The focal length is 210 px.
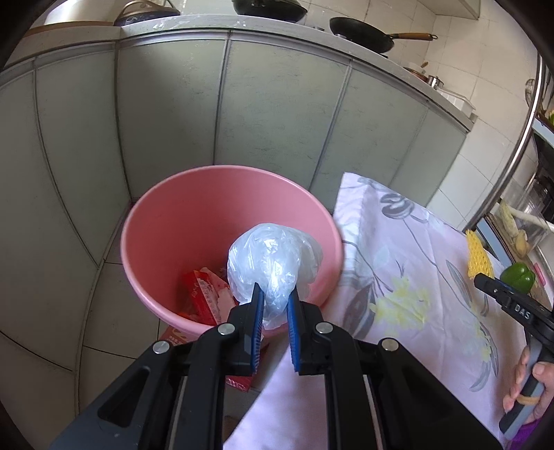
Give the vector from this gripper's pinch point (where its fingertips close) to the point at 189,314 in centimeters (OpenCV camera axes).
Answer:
(-13.6, 9.1, 17.2)

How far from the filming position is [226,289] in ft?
1.08

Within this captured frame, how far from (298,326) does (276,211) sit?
22.8cm

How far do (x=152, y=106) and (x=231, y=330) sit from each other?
2.439ft

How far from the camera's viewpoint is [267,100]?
58.4cm

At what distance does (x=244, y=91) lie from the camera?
55.1 centimetres

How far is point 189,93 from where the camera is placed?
0.52m

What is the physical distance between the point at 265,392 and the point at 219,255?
0.885 ft

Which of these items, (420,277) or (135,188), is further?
(135,188)

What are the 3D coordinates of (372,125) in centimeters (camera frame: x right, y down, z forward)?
(36.5, -41.5, 67.3)

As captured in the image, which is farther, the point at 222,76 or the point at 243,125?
the point at 243,125

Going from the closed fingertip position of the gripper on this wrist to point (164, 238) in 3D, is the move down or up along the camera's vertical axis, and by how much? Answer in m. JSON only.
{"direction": "up", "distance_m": 0.031}

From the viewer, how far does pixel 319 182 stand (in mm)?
855

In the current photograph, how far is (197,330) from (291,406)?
8.2 centimetres

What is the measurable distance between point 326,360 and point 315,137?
75.9 cm

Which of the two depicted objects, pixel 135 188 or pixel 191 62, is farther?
pixel 135 188

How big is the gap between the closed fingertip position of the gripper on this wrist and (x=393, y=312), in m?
0.14

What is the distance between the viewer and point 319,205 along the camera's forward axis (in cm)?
24.8

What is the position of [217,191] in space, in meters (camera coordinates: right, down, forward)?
(-0.080, -0.061, 0.286)

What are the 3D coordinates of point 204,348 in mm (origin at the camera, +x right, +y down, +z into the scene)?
(-26, 41, 67)

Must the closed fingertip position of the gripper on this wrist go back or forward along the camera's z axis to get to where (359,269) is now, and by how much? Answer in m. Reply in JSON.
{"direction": "forward", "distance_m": 0.070}

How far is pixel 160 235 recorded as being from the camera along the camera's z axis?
23.2 cm

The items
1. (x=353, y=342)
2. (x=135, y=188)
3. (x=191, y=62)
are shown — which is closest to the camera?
(x=353, y=342)

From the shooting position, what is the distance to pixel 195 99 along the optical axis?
0.54 meters

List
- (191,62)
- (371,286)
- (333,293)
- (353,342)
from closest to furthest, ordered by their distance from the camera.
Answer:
(353,342)
(333,293)
(371,286)
(191,62)

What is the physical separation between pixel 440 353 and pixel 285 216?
265 mm

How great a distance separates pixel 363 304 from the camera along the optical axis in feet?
0.58
